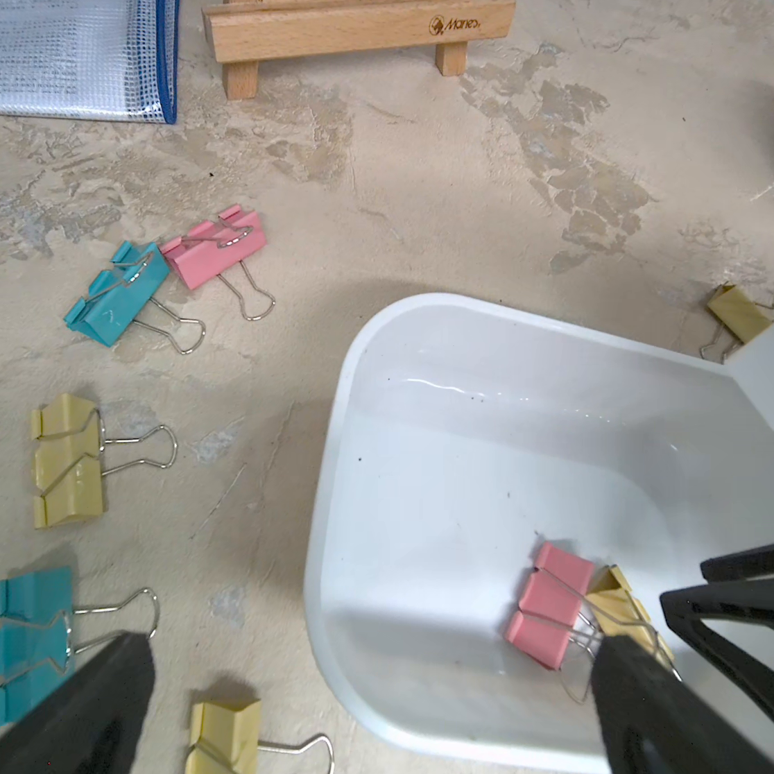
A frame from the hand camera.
### Is the wooden easel located at x=360, y=25 to the gripper's left or to its right?
left

### The wooden easel located at x=360, y=25 - up or down from the tool axis in the wrist image?
up

